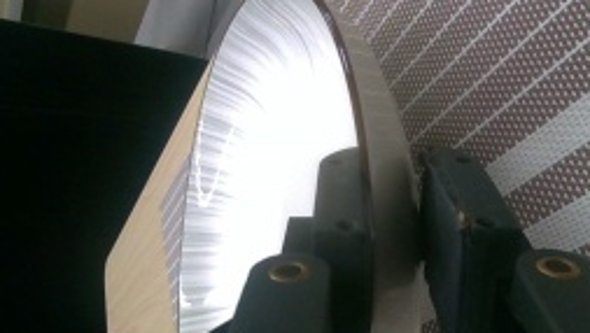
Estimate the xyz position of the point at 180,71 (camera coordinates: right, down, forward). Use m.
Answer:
(-0.303, -0.259, 1.400)

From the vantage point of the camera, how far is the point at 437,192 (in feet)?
0.282

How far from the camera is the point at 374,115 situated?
0.100 metres

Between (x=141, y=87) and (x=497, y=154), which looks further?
(x=141, y=87)

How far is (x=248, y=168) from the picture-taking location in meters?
0.220

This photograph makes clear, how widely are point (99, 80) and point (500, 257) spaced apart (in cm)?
141.2

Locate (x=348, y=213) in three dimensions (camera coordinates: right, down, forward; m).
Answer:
(0.009, 0.007, 0.080)

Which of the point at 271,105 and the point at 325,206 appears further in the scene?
the point at 271,105

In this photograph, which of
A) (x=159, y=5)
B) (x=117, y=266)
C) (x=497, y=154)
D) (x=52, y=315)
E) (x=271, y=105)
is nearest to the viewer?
(x=497, y=154)

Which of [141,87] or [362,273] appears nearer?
[362,273]

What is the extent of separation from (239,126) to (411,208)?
13.4 centimetres

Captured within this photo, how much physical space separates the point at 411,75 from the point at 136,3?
1.541 metres

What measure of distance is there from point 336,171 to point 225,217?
5.70 inches

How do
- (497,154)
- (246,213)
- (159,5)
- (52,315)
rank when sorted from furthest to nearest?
1. (159,5)
2. (52,315)
3. (246,213)
4. (497,154)

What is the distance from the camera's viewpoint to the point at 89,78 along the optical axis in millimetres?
1351

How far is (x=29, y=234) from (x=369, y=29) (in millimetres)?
1381

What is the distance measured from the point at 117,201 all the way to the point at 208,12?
941 millimetres

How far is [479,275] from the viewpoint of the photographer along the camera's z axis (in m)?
0.072

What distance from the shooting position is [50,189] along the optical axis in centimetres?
141.5

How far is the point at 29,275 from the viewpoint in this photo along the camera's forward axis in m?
1.355

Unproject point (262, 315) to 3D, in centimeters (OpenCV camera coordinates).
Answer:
(-0.4, 1.8, 6.1)

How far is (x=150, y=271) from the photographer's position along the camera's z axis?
47.9 centimetres

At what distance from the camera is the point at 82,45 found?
1.318 metres
